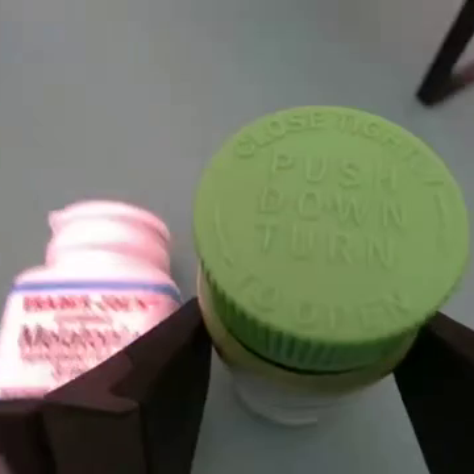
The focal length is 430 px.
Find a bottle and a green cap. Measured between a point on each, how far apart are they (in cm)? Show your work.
Bottle: pixel (91, 300), depth ~ 11.3 cm
Green cap: pixel (331, 212), depth ~ 6.9 cm
Offset in the image plane ~ 6.0 cm
Depth offset = 11.3 - 6.9 = 4.4 cm
Total distance = sqrt(offset in the image plane**2 + depth offset**2) = sqrt(6.0**2 + 4.4**2) = 7.4 cm
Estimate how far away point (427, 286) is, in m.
0.064
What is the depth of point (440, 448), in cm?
7.9
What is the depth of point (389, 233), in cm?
6.8
